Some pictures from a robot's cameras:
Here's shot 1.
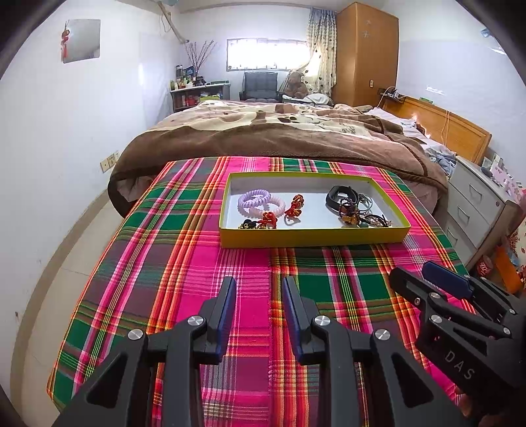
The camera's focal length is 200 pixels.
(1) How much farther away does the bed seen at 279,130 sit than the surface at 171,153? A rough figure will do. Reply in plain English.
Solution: Roughly 14 cm.
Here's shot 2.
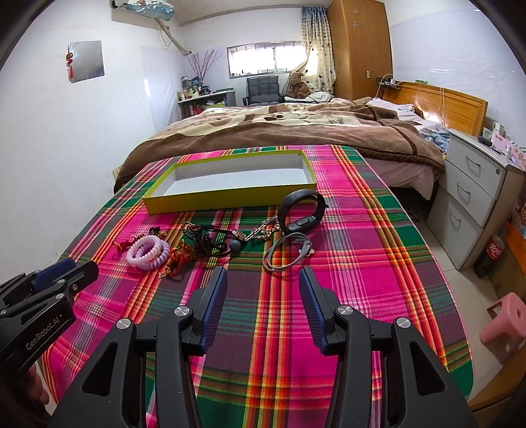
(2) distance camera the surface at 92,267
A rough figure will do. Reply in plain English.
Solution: 13 cm, roughly.
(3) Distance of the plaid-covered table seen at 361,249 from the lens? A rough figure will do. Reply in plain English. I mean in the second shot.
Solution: The plaid-covered table seen at 361,249 sits about 21 cm away.
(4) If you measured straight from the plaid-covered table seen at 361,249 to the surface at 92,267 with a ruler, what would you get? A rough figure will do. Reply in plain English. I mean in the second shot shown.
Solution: 27 cm or so.
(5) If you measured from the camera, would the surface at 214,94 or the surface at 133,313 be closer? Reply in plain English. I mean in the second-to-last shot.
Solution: Looks like the surface at 133,313.
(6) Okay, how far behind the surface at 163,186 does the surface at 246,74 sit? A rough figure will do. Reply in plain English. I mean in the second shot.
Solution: 208 cm.
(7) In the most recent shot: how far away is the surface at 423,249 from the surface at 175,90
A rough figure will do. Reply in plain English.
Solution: Somewhere around 309 cm.
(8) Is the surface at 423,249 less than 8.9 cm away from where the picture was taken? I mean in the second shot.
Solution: nope
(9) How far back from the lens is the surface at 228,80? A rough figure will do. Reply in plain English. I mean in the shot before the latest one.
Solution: Roughly 228 cm.
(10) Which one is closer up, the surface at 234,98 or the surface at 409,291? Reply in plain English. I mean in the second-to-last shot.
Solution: Pretty sure it's the surface at 409,291.
